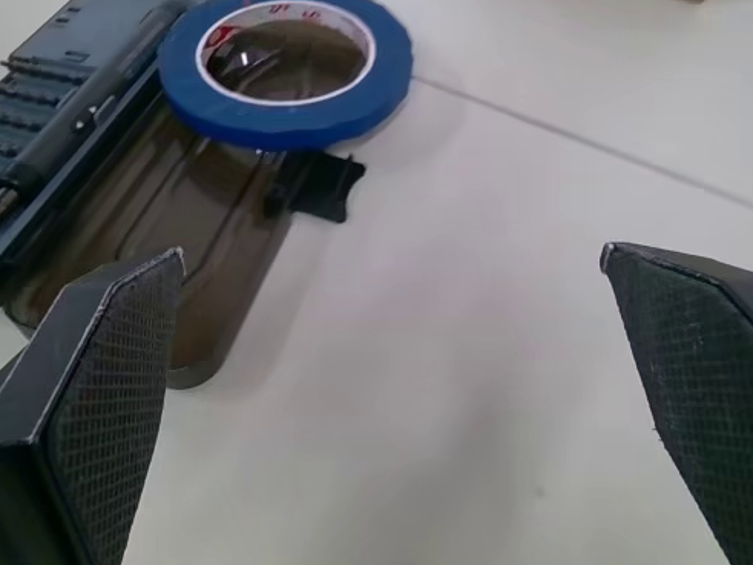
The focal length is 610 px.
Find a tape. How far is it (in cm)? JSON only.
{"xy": [227, 115], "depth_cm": 24.1}
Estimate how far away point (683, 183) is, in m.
0.242
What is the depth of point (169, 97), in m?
0.255
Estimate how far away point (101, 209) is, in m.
0.240
